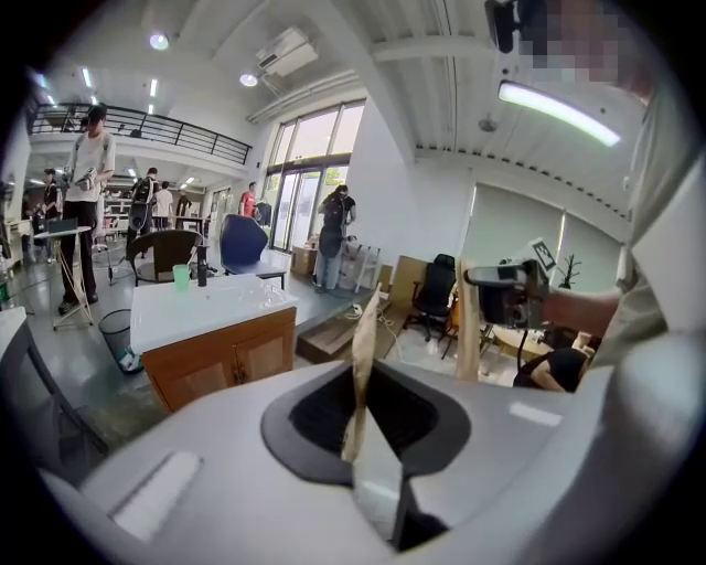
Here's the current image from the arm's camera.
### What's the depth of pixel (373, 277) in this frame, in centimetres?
Around 290.1 cm.

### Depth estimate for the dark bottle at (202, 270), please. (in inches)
Around 22.5 in.

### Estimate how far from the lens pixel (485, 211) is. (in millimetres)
Around 2124 mm.

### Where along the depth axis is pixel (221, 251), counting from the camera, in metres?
Around 1.049 m.

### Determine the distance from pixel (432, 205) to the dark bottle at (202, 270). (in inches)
Around 116.8 in.

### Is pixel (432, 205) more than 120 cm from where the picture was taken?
Yes.

